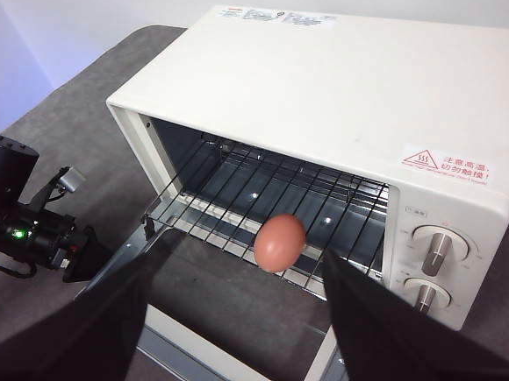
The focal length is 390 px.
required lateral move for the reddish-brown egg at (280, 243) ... right
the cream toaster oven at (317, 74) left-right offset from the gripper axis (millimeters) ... right by 73
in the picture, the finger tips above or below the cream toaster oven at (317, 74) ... below
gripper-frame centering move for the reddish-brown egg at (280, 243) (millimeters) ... right by 42, then down by 129
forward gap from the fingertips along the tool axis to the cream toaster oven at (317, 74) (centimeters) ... 26.1
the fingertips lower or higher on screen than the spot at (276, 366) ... higher
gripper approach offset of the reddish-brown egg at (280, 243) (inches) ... 8.7
